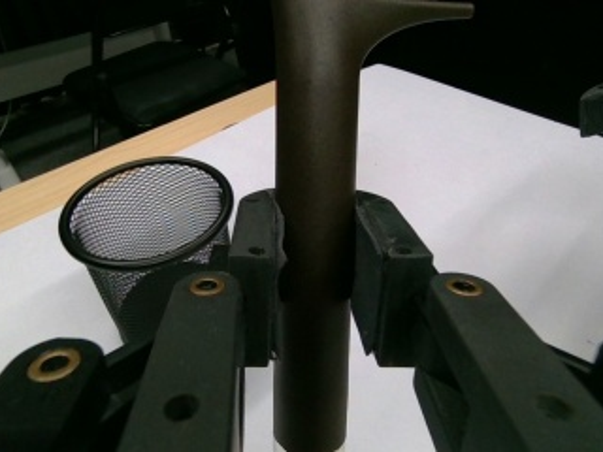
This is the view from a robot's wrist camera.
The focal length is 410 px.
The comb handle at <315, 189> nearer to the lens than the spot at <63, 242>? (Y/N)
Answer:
Y
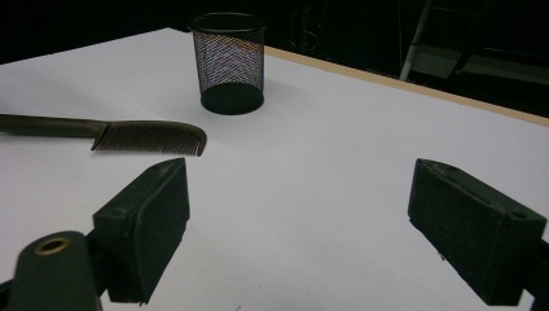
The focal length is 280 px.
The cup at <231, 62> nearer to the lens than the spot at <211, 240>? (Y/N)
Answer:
N
